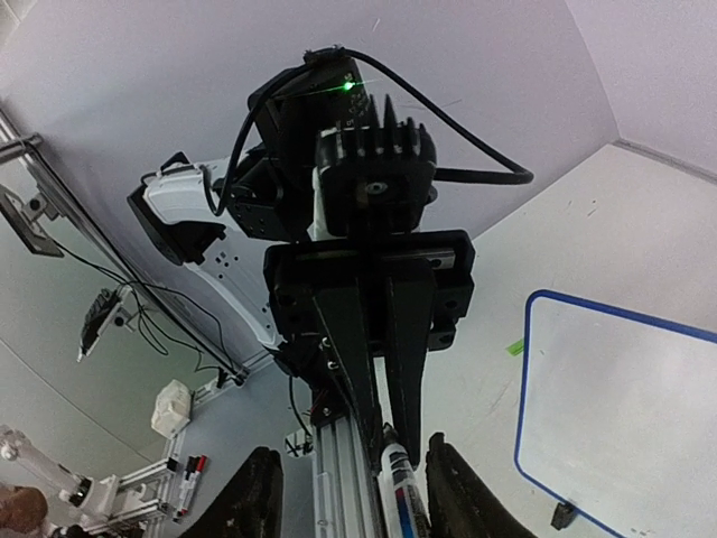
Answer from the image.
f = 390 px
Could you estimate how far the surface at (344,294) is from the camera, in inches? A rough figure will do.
6 inches
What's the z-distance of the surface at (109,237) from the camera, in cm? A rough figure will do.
70 centimeters
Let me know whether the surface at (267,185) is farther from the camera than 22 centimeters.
yes
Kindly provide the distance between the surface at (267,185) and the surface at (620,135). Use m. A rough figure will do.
0.82 meters
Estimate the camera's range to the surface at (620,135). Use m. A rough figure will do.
0.69 meters
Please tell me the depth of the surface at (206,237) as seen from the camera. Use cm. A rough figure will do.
48 centimeters
